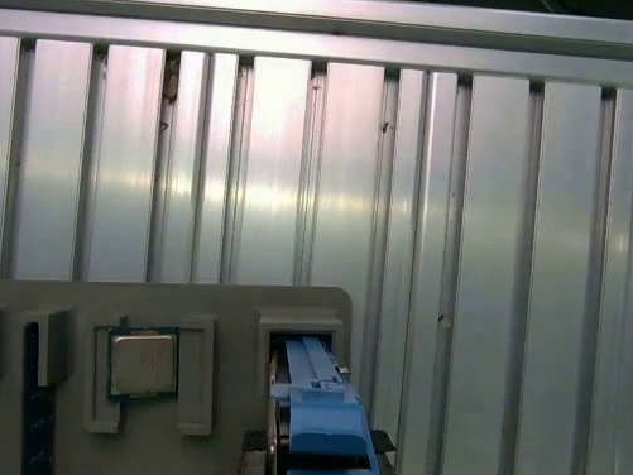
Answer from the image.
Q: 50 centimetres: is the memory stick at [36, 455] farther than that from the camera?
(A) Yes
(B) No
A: (B) No
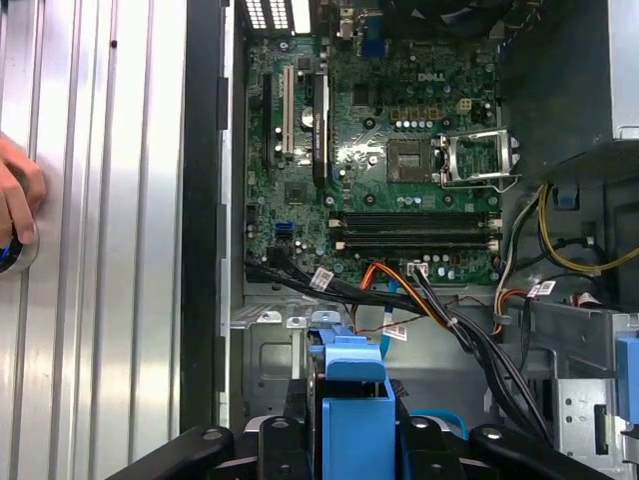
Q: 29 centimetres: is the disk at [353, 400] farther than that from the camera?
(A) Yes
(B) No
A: (B) No
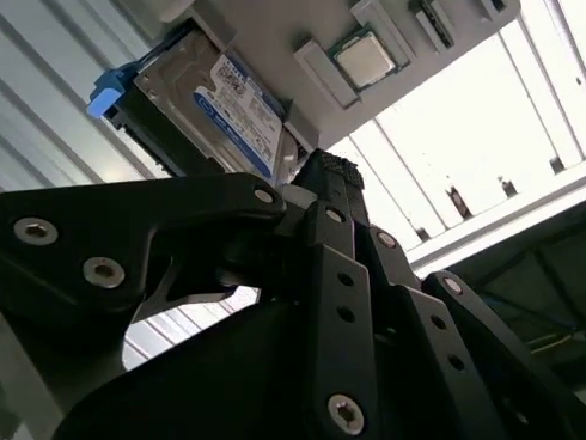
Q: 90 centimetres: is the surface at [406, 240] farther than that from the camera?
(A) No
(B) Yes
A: (A) No
